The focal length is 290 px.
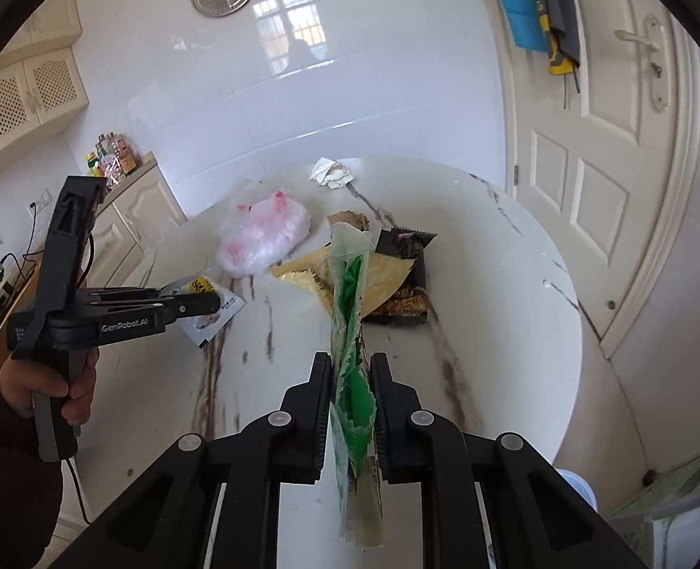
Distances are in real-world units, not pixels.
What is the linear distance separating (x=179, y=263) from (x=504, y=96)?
4.516 ft

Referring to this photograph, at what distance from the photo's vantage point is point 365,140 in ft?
3.855

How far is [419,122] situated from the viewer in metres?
1.117

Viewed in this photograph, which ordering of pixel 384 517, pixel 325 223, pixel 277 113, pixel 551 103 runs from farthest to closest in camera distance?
pixel 277 113 > pixel 551 103 > pixel 325 223 > pixel 384 517

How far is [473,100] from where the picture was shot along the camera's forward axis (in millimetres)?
1031

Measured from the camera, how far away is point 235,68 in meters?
0.894

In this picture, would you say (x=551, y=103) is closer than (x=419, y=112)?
Yes

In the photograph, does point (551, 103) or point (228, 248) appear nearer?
point (228, 248)

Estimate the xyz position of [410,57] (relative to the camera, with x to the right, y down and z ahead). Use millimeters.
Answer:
(249, -928, 913)

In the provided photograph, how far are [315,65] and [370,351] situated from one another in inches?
47.28

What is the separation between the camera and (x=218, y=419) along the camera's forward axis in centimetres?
16.3

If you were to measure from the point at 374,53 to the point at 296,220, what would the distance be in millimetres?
1099

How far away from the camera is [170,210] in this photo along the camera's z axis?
4.017 feet

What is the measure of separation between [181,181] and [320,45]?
0.906 metres

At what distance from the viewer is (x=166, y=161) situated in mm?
1126

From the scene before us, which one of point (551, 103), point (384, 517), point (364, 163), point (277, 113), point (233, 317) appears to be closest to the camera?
point (384, 517)

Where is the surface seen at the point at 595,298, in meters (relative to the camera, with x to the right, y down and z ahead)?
(0.834, 0.040, 0.734)

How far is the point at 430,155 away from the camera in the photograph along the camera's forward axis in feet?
4.037

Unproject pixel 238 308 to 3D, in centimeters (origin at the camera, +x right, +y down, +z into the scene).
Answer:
(-9.4, 2.0, 23.6)

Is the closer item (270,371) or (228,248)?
(270,371)

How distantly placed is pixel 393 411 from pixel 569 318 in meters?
0.143

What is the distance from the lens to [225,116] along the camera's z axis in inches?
40.89

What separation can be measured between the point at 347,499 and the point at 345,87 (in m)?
1.276
